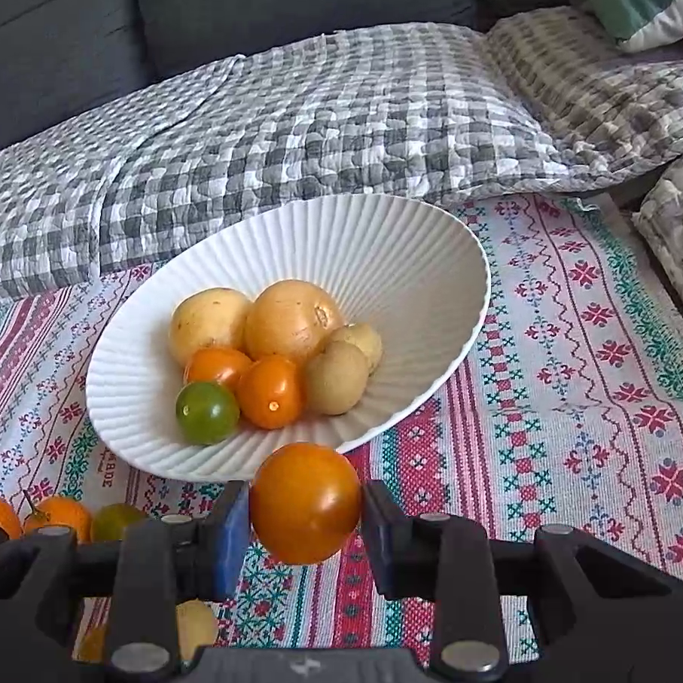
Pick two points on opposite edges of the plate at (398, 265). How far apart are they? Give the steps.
True size ≈ 20.3 cm
Edges: (88, 407), (488, 267)
Size in the image = √((488 - 88)² + (407 - 267)²) = 424 px
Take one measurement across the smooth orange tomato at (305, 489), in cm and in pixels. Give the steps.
True size ≈ 3.2 cm
Edges: (305, 443), (305, 563)
Size in the image = 563 - 443 = 120 px
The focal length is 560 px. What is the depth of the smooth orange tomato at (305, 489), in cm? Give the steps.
Distance from the camera = focal length × true size / size in the image = 560 × 3.2 / 120 = 14.9 cm
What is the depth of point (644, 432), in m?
0.188
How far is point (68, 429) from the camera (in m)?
0.318
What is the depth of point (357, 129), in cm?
38.4
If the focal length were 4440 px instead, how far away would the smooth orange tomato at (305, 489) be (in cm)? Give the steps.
Distance from the camera = focal length × true size / size in the image = 4440 × 3.2 / 120 = 118.4 cm
